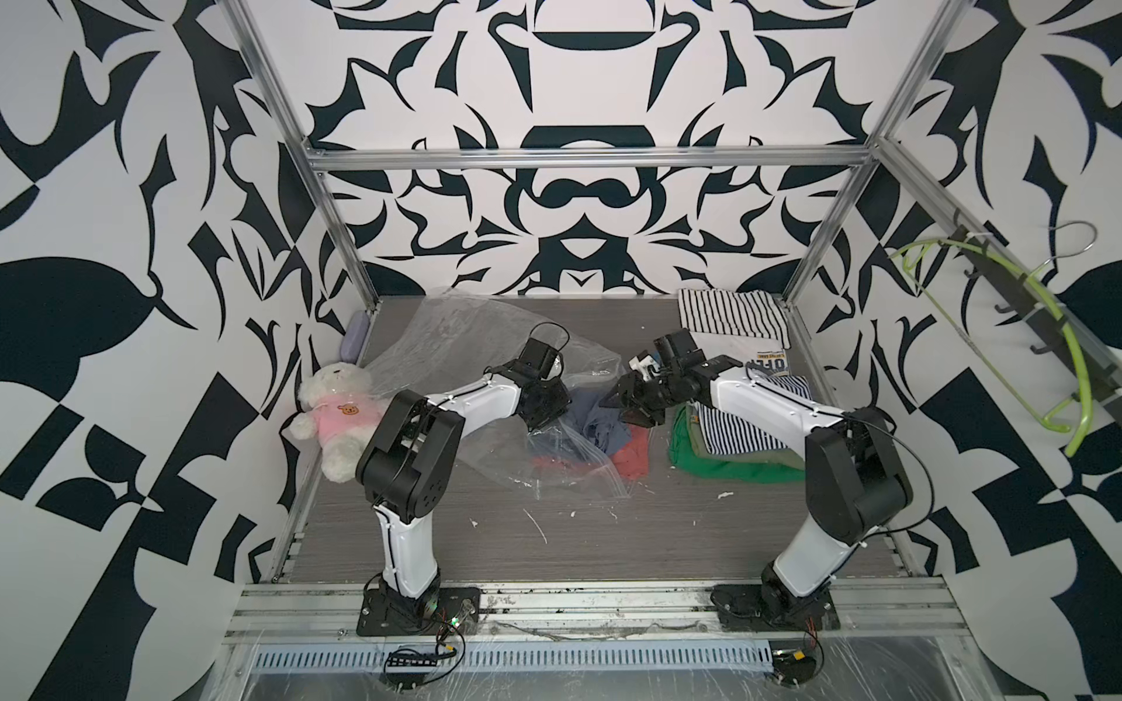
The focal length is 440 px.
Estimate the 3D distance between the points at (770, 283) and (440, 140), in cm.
93.4
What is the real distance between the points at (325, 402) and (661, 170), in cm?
87.6
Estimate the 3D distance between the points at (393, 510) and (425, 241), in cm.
76.5
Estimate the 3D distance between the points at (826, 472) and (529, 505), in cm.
55.3
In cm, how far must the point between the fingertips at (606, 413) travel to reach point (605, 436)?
4.4
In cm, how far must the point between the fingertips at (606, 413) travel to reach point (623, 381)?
8.9
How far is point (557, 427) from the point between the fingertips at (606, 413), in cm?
10.5
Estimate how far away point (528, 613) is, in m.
0.76
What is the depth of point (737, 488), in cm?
88.9
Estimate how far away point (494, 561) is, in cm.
81.4
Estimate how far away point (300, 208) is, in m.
0.99
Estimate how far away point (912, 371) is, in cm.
86.4
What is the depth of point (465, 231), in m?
1.11
